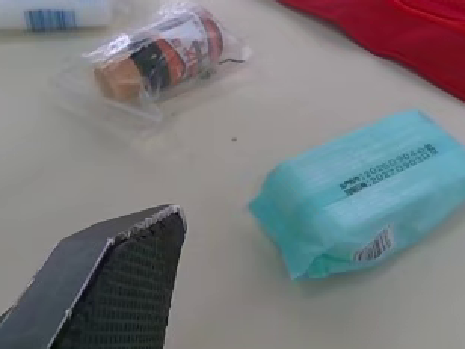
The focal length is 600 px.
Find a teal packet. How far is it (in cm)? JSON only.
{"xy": [357, 200], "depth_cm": 22.4}
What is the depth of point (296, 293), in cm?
22.0
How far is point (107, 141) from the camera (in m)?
0.266
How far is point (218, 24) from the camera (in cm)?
31.0
